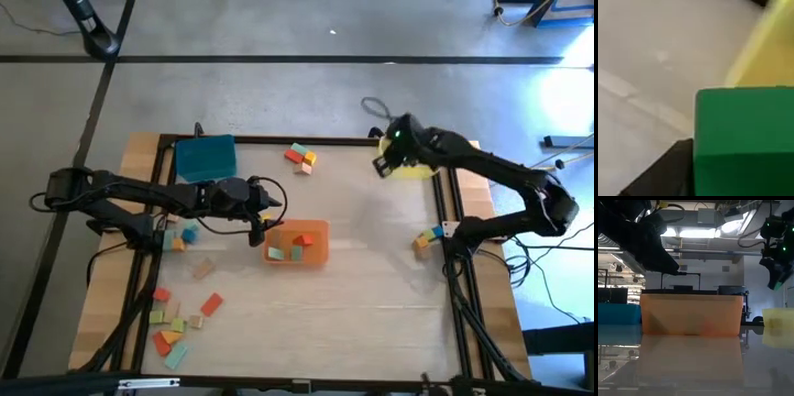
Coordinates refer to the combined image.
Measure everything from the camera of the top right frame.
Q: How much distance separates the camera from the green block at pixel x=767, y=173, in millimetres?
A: Maybe 82 millimetres.
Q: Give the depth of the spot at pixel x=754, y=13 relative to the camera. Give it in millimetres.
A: It's about 262 millimetres away.
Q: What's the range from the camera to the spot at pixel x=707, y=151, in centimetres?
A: I'd say 8.2 centimetres.
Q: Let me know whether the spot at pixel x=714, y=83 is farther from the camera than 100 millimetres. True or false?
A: True.
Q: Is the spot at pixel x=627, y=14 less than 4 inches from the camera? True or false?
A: False.
